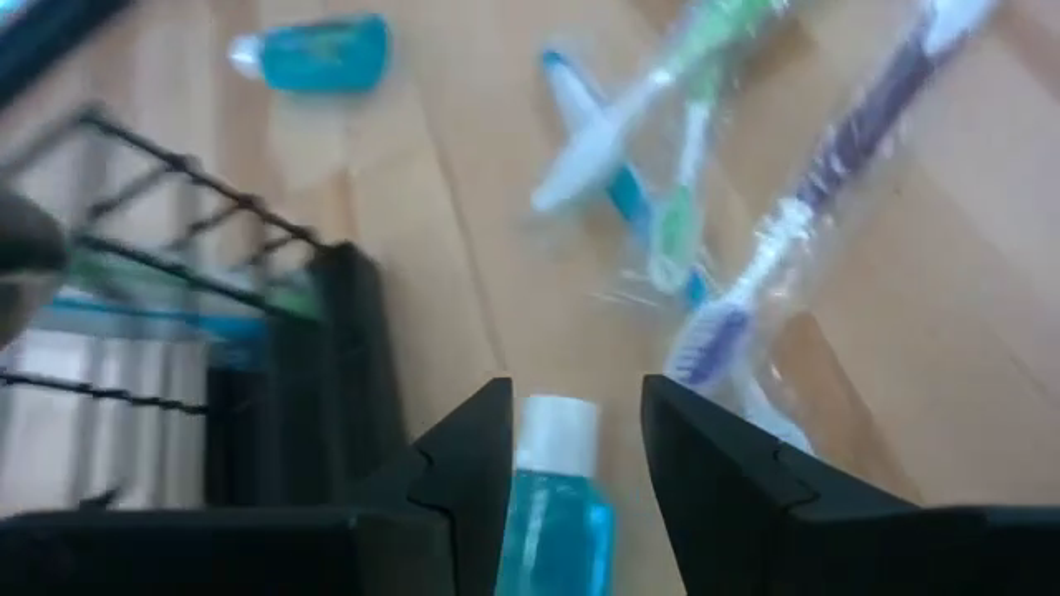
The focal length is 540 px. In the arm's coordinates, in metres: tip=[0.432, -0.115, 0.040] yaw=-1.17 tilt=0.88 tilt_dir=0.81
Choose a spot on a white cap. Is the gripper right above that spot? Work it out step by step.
White cap: pixel (560, 419)
Spot straight below the gripper: (642, 435)
Gap right in the picture: about -0.016 m
Gap up in the picture: about 0.003 m
Picture right, in the arm's axes = (cos(yaw), sin(yaw)) = (cos(-1.17), sin(-1.17)) = (0.390, -0.921)
Picture up, in the arm's axes = (-sin(yaw), cos(yaw)) = (0.921, 0.390)
Move = gap right * picture right + gap up * picture up = -0.016 * (0.390, -0.921) + 0.003 * (0.921, 0.390) = (-0.003, 0.016) m
Goal = tip + move = (0.432, -0.115) + (-0.003, 0.016) = (0.429, -0.099) m
Length of the move = sqrt((-0.003)^2 + 0.016^2) = 0.016 m
Lined up (within 0.02 m)? 0.016 < 0.02, so yes
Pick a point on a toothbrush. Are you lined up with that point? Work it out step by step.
Toothbrush: pixel (716, 333)
Spot straight below the gripper: (642, 435)
Gap right in the picture: about 0.023 m
Gap up in the picture: about 0.024 m
Picture right, in the arm's axes = (cos(yaw), sin(yaw)) = (cos(-1.17), sin(-1.17)) = (0.390, -0.921)
Picture up, in the arm's axes = (-sin(yaw), cos(yaw)) = (0.921, 0.390)
Move = gap right * picture right + gap up * picture up = 0.023 * (0.390, -0.921) + 0.024 * (0.921, 0.390) = (0.031, -0.012) m
Goal = tip + move = (0.432, -0.115) + (0.031, -0.012) = (0.463, -0.127) m
Length of the move = sqrt(0.031^2 + (-0.012)^2) = 0.033 m
Lined up (within 0.02 m)? 0.033 >= 0.02, so no
